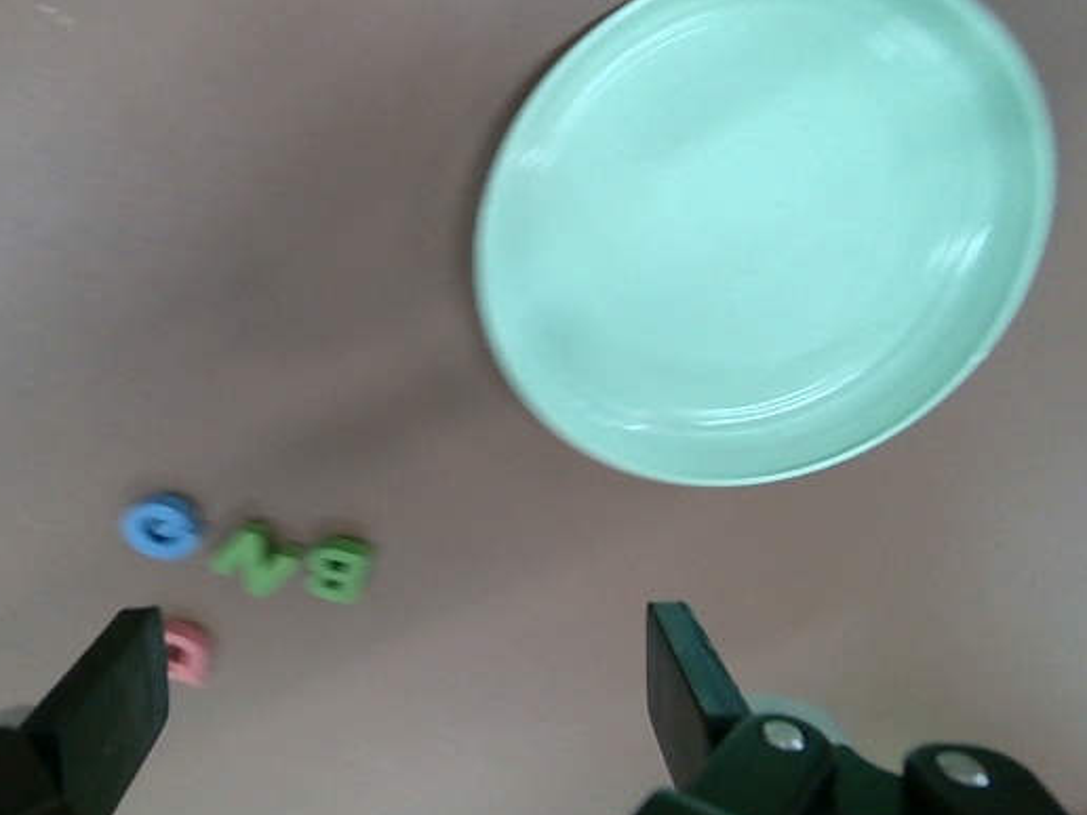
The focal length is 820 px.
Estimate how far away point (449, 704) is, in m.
0.423
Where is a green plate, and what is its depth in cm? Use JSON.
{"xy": [767, 215], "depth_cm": 29.9}
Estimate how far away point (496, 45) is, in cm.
28.1
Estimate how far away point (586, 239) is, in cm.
30.3
